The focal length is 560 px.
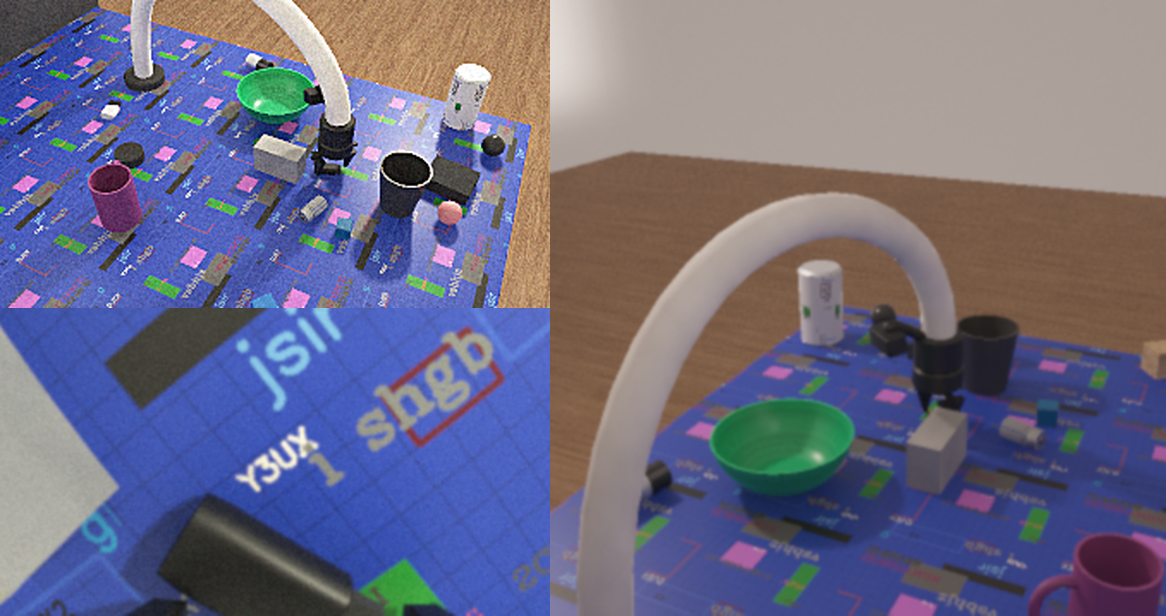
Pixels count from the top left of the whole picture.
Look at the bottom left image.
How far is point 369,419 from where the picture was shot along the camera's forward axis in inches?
4.81

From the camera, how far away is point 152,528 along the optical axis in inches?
5.15

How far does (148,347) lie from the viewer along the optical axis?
4.72 inches

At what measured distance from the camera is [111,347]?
12.0cm

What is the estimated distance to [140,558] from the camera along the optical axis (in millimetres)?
133

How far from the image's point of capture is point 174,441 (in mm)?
125

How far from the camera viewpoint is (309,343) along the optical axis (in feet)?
0.389

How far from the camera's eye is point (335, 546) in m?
0.130
